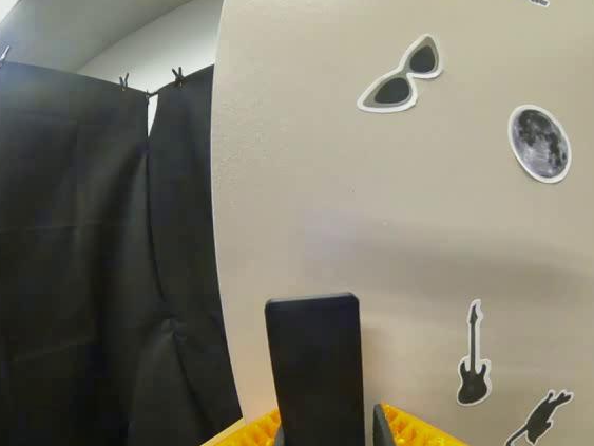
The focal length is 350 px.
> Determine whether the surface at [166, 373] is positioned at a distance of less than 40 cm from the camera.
nope
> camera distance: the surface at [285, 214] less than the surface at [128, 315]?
yep
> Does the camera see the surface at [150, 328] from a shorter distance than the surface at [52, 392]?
nope
